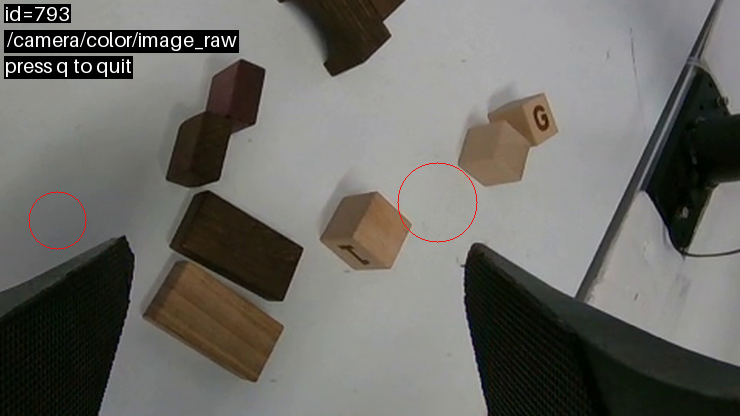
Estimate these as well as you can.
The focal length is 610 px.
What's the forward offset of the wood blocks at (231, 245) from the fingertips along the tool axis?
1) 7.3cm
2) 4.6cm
1) 7.3cm
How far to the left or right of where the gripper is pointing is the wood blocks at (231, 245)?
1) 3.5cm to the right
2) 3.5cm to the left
2) 3.5cm to the left
